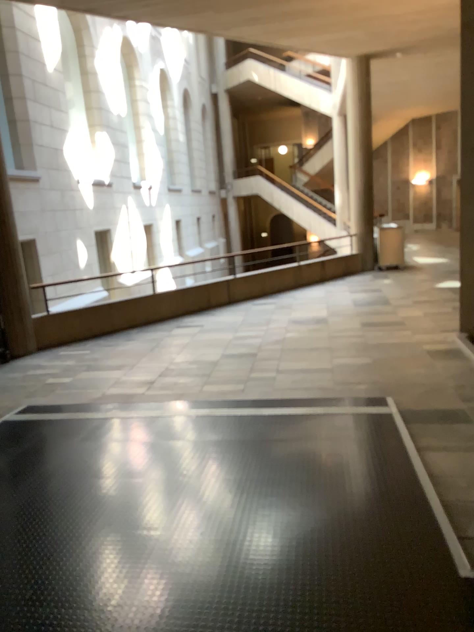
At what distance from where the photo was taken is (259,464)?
3439 mm

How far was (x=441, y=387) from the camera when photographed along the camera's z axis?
4832 mm

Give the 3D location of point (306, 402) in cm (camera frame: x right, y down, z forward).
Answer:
(63, 83, 461)

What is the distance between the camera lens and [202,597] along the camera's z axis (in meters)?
2.22

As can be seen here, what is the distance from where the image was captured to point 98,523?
2.85 meters

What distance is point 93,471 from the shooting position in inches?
138

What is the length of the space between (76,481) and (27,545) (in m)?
0.70

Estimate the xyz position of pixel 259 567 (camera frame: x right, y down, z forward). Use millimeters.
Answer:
(108, 1198, 2387)

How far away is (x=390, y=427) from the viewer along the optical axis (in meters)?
4.02

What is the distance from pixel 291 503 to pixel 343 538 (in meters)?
0.42

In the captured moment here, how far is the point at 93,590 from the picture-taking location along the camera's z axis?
2297 mm

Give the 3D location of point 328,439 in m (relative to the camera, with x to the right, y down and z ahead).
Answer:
(0.68, 0.96, 3.81)

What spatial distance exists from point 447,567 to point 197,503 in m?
1.34

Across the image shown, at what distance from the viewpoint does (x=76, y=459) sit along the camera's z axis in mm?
3693

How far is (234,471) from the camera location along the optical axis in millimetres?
3352

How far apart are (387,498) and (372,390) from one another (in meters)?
1.99
